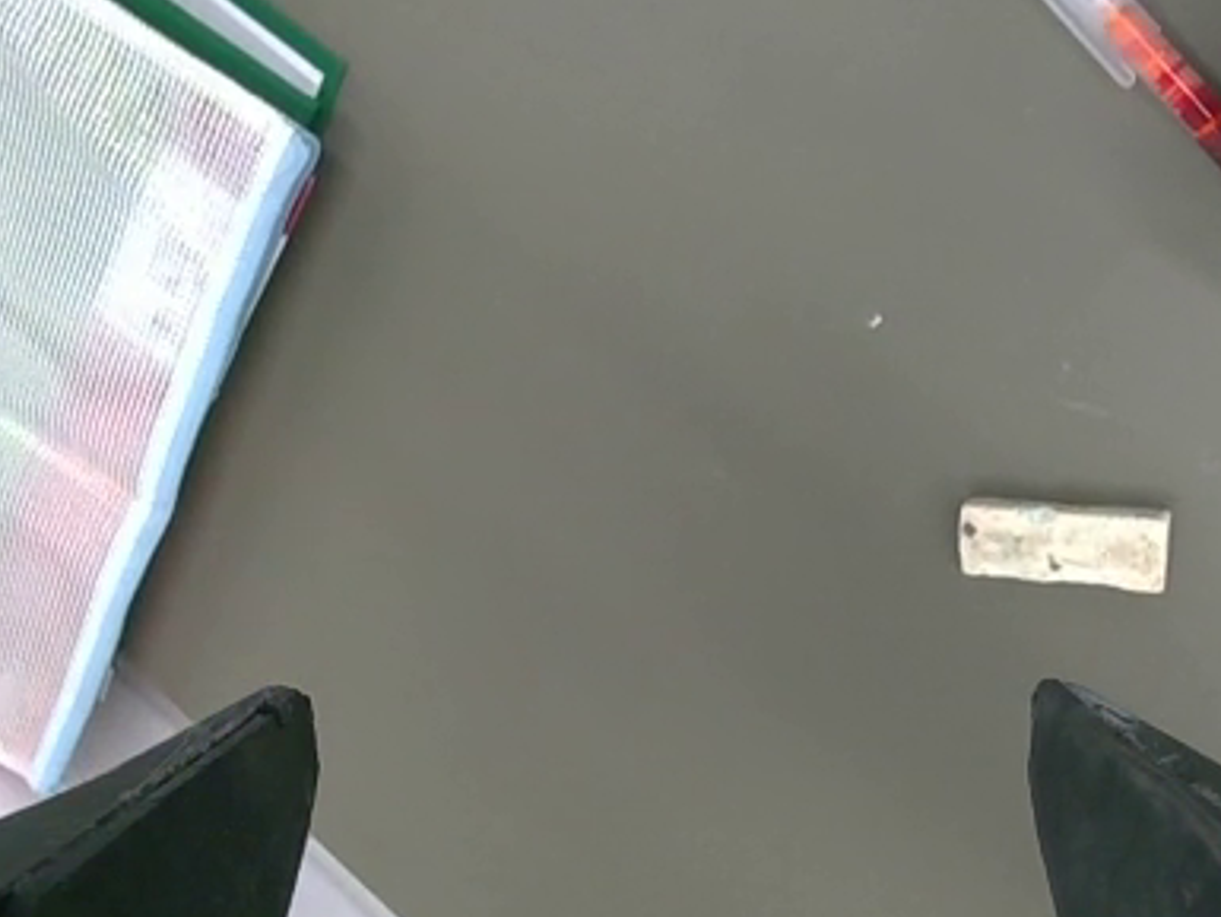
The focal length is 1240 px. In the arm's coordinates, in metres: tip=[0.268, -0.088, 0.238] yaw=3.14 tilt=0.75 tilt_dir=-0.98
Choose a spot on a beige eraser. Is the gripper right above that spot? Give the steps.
Beige eraser: pixel (1010, 537)
Where the gripper would land: (1051, 427)
Gap right in the image ≈ -0.007 m
Gap up in the image ≈ -0.029 m
Image right, in the arm's axes = (cos(yaw), sin(yaw)) = (cos(3.14), sin(3.14)) = (-1.000, 0.002)
Image up, in the arm's axes = (-sin(yaw), cos(yaw)) = (-0.002, -1.000)
Move = gap right * image right + gap up * image up = -0.007 * (-1.000, 0.002) + (-0.029) * (-0.002, -1.000) = (0.007, 0.029) m
New position = tip + move = (0.268, -0.088) + (0.007, 0.029) = (0.275, -0.059) m
Length of the move = sqrt(0.007^2 + 0.029^2) = 0.030 m
Lined up (within 0.02 m)? 0.030 >= 0.02, so no
